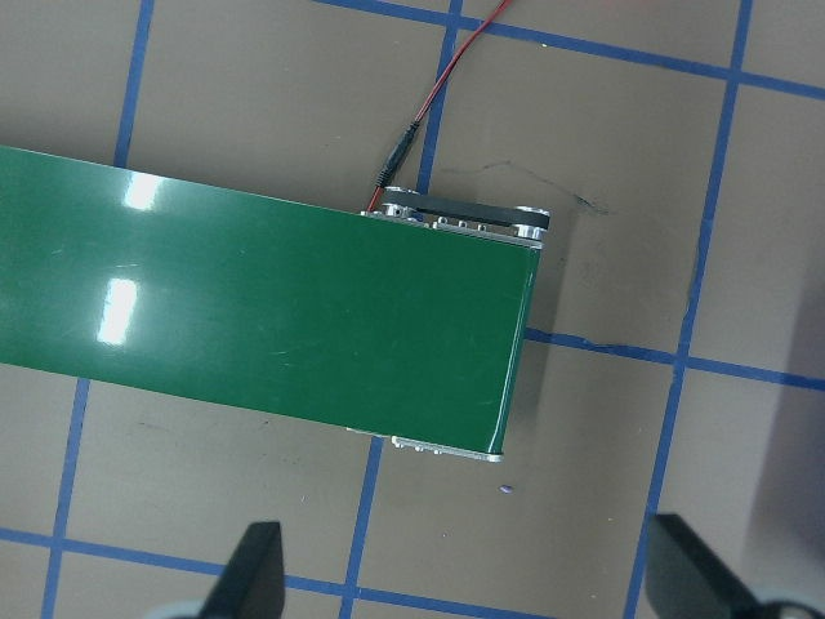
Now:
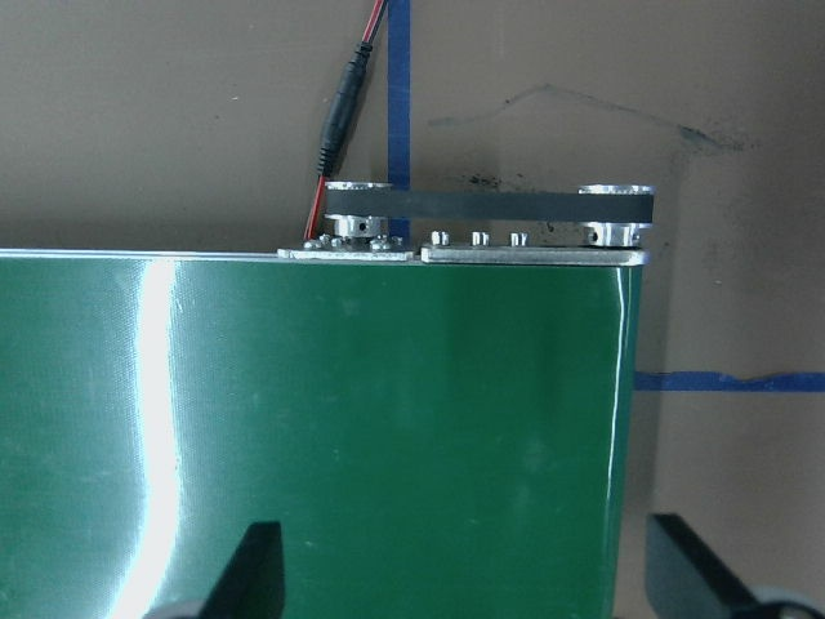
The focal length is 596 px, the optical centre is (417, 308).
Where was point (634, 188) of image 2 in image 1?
[540, 210]
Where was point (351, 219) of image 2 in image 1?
[396, 207]
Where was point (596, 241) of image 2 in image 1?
[519, 234]
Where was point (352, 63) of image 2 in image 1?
[407, 131]
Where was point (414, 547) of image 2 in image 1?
[402, 381]
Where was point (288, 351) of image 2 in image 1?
[356, 262]
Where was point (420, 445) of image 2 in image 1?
[415, 324]
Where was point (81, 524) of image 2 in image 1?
[222, 340]
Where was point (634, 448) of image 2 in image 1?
[530, 375]
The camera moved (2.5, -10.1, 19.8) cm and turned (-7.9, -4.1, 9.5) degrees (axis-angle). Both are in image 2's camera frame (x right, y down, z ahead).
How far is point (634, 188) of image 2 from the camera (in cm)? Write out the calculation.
Same point in image 1: (540, 210)
Lens distortion: small
With the camera's turn undone = (540, 210) rotated by (7.9, 4.1, -9.5) degrees = (564, 97)
Shift in y = 97 - 188 = -91 px
Pixels from centre = 97 - 308 = -211 px
Depth = (focal length · move down - pixels from centre · move ahead) / shift = (596 · (-10.1) - (-211) · 19.8) / (-91) = (-6019.6 - (-4177.8)) / (-91) = -1841.8 / (-91) = 20.2 cm
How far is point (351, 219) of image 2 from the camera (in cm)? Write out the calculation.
Same point in image 1: (396, 207)
Lens distortion: small
With the camera's turn undone = (396, 207) rotated by (7.9, 4.1, -9.5) degrees = (415, 122)
Shift in y = 122 - 219 = -97 px
Pixels from centre = 122 - 308 = -186 px
Depth = (focal length · move down - pixels from centre · move ahead) / shift = (596 · (-10.1) - (-186) · 19.8) / (-97) = (-6019.6 - (-3682.8)) / (-97) = -2336.8 / (-97) = 24.1 cm
